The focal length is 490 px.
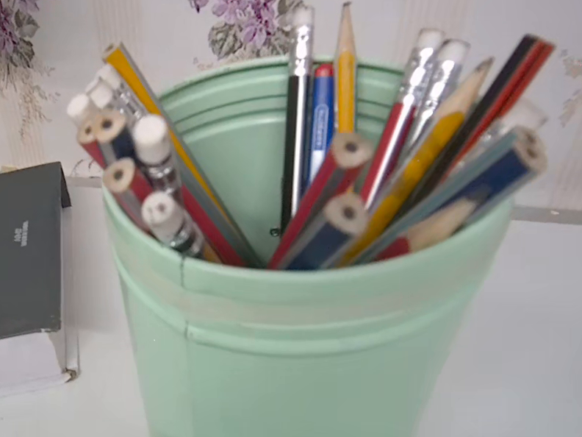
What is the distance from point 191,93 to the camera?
6.80 inches

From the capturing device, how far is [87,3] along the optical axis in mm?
373

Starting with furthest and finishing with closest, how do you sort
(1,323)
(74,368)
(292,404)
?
1. (74,368)
2. (1,323)
3. (292,404)

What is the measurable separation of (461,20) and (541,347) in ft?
0.639

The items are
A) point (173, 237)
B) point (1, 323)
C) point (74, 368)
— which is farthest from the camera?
point (74, 368)

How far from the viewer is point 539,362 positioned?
0.972 ft

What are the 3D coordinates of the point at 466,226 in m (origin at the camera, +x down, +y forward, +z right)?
(0.003, 0.113, 0.032)

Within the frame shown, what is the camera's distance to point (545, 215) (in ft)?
1.389

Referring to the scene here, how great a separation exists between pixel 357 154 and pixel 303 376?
0.046 meters

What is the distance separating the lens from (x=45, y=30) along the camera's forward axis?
15.02 inches

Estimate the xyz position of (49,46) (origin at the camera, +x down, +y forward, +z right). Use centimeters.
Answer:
(-13.3, 38.8, -19.5)

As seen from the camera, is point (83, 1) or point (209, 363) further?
point (83, 1)

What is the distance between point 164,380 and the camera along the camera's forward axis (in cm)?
13.0

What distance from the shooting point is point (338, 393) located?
4.79 inches

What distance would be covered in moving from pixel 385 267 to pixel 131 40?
34.4 centimetres

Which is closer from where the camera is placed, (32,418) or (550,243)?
(32,418)

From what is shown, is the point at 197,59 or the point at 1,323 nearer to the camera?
the point at 1,323

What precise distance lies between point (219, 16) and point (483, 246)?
30.9 centimetres

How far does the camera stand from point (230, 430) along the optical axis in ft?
0.423

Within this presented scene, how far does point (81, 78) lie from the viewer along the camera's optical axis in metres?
0.399

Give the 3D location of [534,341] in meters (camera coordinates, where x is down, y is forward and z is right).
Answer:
(0.064, 0.307, 0.120)

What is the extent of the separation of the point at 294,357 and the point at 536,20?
331mm

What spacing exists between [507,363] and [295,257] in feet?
0.747
